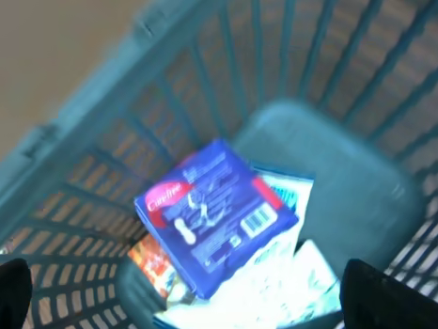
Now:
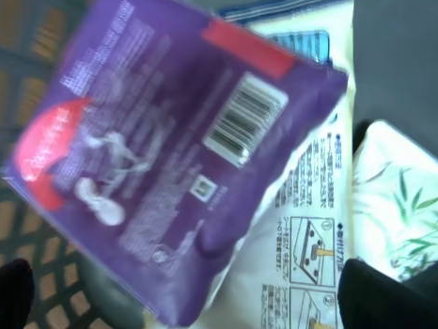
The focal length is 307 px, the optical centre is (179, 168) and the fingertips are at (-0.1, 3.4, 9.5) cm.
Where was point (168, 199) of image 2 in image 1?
[219, 240]
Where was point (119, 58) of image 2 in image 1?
[213, 175]
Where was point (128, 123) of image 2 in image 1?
[211, 203]
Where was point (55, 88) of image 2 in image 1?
[177, 173]
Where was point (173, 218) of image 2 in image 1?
[219, 248]
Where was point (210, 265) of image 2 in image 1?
[225, 275]
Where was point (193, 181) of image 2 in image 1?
[231, 236]
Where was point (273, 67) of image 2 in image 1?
[275, 204]
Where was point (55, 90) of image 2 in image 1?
[177, 174]
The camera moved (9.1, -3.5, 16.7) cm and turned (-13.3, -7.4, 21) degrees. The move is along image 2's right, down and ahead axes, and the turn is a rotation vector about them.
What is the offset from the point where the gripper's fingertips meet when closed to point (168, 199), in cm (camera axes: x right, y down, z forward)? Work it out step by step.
In image 1: (219, 240)
Lens distortion: small
Without the rotation = (219, 240) rotated by (13.3, 7.4, -21) degrees = (269, 144)
Shift in x = 269 - 168 = 101 px
Pixels from centre = 269 - 179 = 90 px
Depth = (focal length × move right - pixels from centre × move ahead) / shift = (307 × 9.1 - 90 × 16.7) / 101 = (2793.7 - 1503) / 101 = 1290.7 / 101 = 12.8 cm
Right of the camera = (x - centre x) × depth / focal length = (168 - 179) × 12.8 / 307 = -0.5 cm
Down from the camera = (y - centre y) × depth / focal length = (199 - 168) × 12.8 / 307 = 1.3 cm
Offset = (right, down, depth) - fingertips = (-0.5, 1.3, 12.8) - (-0.1, 3.4, 9.5) = (-0.4, -2.1, 3.3) cm
Would closing now pinch that exact spot? no
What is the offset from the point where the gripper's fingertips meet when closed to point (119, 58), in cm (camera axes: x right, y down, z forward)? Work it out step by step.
In image 1: (213, 175)
Lens distortion: small
Without the rotation = (213, 175) rotated by (13.3, 7.4, -21) degrees = (242, 83)
Shift in x = 242 - 119 = 123 px
Pixels from centre = 242 - 179 = 63 px
Depth = (focal length × move right - pixels from centre × move ahead) / shift = (307 × 9.1 - 63 × 16.7) / 123 = (2793.7 - 1052.1) / 123 = 1741.6 / 123 = 14.2 cm
Right of the camera = (x - centre x) × depth / focal length = (119 - 179) × 14.2 / 307 = -2.8 cm
Down from the camera = (y - centre y) × depth / focal length = (58 - 168) × 14.2 / 307 = -5.1 cm
Offset = (right, down, depth) - fingertips = (-2.8, -5.1, 14.2) - (-0.1, 3.4, 9.5) = (-2.7, -8.5, 4.7) cm
Would closing now pinch that exact spot? no
